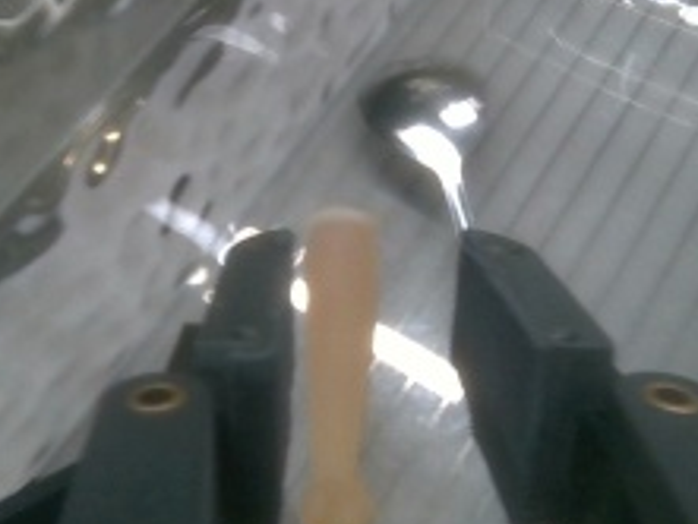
The metal spoon located at column 427, row 121 has a depth from the camera of 20.8 centimeters.
Point column 330, row 490 sits 17.0 centimeters from the camera.
Between point column 216, row 55 and point column 150, row 336, the one closer to the camera is point column 216, row 55.
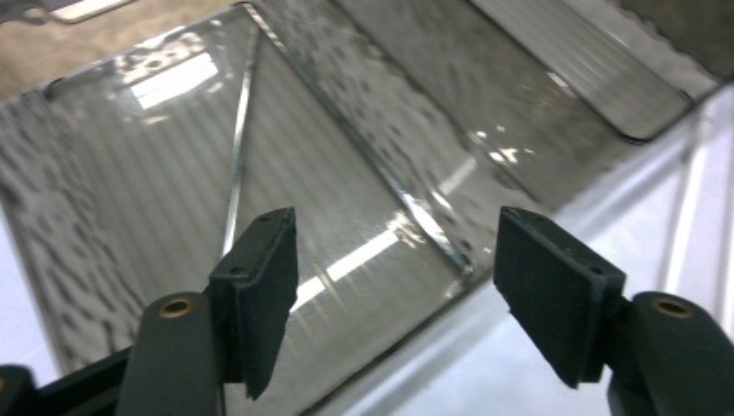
The thin straw located at column 236, row 156 has a depth from the camera of 22.2 centimeters.
Point column 83, row 101 sits 23.7 centimeters from the camera.
Between point column 57, row 101 and point column 627, row 371, the one closer to the camera is point column 627, row 371.
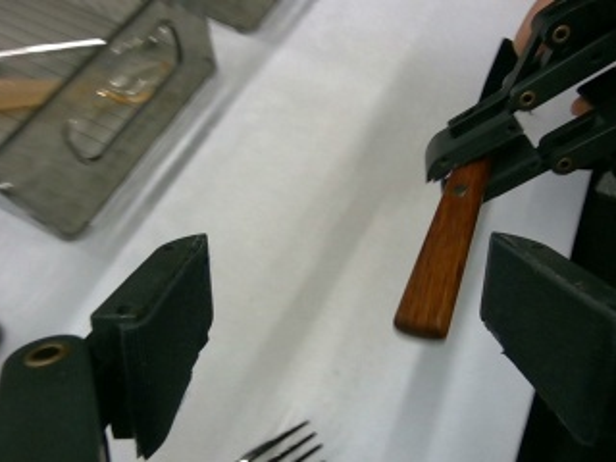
Point column 104, row 255 has a depth from the camera of 22.7 centimeters.
The handle located at column 441, row 255 sits 14.4 centimeters from the camera.
Between point column 418, row 318 and point column 118, row 129, the one closer to the camera is point column 418, row 318.
